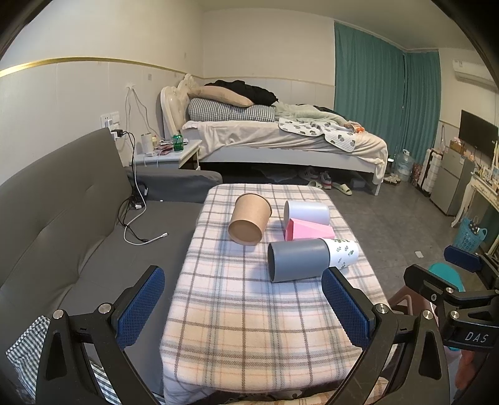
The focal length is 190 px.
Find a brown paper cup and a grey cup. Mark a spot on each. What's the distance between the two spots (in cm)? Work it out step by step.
Brown paper cup: at (248, 223), depth ≈ 37.5 cm
Grey cup: at (297, 260), depth ≈ 29.7 cm
Difference across the image ≈ 9.6 cm
Depth difference = 37.5 - 29.7 = 7.8 cm
Straight-line distance = √(difference across the image² + depth difference²) = √(9.6² + 7.8²) = 12.4 cm
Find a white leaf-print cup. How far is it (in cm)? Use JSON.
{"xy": [341, 256], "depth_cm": 30.8}
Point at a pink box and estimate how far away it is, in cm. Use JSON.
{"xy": [308, 233], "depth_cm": 36.0}
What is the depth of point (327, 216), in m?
0.413
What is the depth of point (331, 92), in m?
2.416
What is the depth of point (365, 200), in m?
1.606
